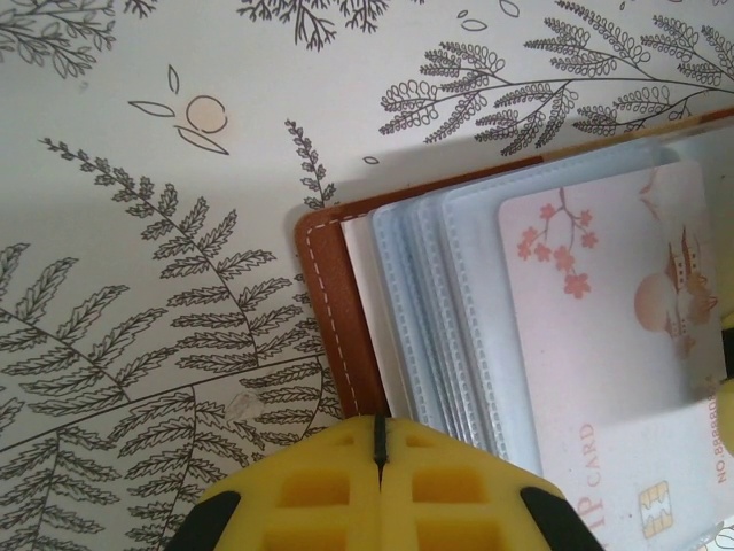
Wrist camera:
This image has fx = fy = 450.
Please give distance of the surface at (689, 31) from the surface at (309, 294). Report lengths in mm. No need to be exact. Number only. 120
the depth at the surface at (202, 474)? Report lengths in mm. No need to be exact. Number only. 89
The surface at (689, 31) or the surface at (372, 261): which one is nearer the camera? surface at (372, 261)
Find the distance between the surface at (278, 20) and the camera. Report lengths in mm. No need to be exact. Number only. 89
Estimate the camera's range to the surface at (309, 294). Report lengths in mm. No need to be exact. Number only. 92
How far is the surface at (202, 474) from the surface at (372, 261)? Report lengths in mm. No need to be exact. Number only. 54
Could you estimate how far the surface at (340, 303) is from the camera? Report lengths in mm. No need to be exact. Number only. 89
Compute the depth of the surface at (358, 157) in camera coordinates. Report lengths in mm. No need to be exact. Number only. 94
